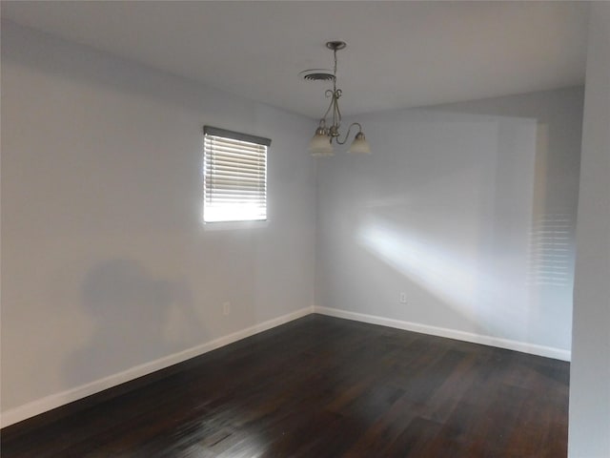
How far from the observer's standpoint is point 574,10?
220cm

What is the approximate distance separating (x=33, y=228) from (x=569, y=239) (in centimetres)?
424

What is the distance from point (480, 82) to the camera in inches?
137

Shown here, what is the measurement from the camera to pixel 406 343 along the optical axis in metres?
4.11

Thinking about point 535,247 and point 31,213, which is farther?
point 535,247

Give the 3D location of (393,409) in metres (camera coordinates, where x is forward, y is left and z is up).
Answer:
(2.76, -0.60, -1.24)

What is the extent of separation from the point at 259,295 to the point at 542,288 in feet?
9.16

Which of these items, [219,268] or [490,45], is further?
[219,268]

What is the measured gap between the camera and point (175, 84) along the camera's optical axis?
11.1 feet

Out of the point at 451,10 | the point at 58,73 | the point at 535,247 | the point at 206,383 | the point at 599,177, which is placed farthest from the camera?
the point at 535,247

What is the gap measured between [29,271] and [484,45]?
3.30 m

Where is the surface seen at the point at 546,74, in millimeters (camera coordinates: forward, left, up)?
(3271, -1962, 1250)

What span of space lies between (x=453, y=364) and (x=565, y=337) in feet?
3.62

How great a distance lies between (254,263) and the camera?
429 cm

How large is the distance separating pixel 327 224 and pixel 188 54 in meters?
2.74

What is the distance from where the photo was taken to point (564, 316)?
12.1 ft

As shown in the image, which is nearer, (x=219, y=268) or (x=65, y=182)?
(x=65, y=182)

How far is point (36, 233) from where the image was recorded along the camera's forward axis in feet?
8.44

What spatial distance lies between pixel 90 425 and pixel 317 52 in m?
2.85

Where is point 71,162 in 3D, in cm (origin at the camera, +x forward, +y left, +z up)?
(273, 159, 45)

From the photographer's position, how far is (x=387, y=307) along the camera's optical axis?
468 cm

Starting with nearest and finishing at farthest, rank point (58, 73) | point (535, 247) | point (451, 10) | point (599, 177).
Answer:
point (599, 177) < point (451, 10) < point (58, 73) < point (535, 247)

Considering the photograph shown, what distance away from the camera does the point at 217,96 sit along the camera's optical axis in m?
3.76
